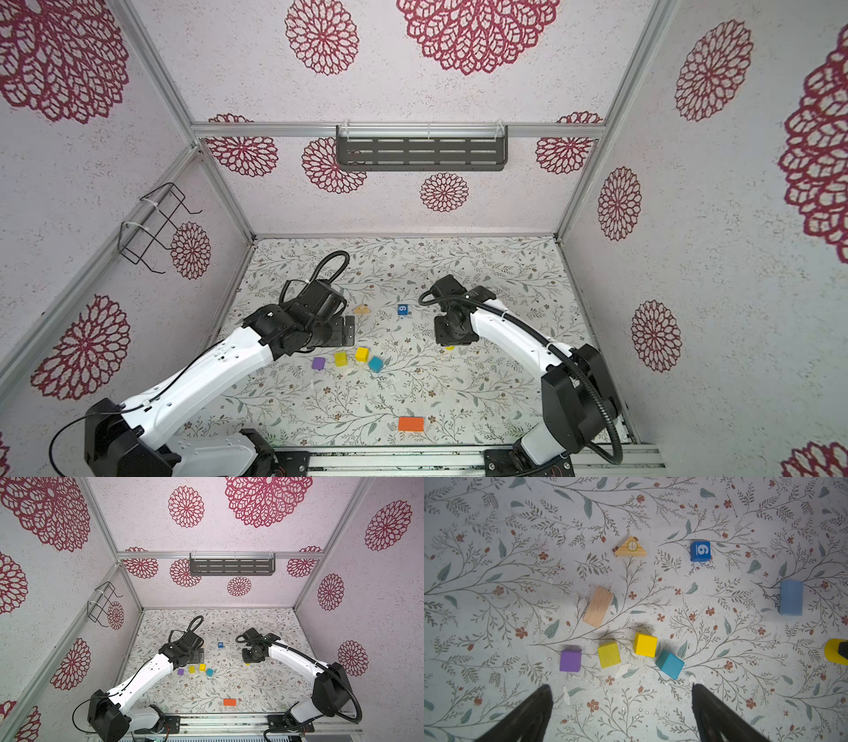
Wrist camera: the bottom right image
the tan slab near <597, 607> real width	0.030 m
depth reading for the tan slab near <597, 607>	0.246 m
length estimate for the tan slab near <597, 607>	0.062 m
